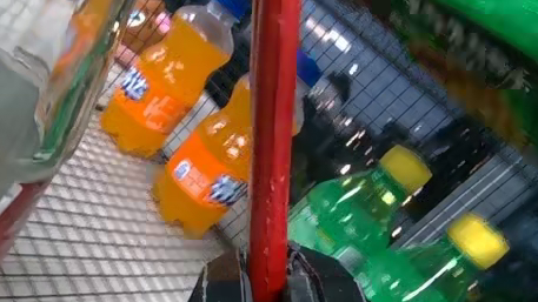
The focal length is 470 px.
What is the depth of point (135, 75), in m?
0.383
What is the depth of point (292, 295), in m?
0.076
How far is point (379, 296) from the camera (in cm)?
25.4
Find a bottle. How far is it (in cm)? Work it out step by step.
Pixel: (163, 86)
Edge pixels: (150, 47), (202, 87)
Size in pixels = sqrt((202 - 150)**2 + (87 - 47)**2) = 66 px
Physical size ~ 5.5 cm
Distance = focal length * physical size / size in pixels = 470 * 5.5 / 66 = 39.2 cm
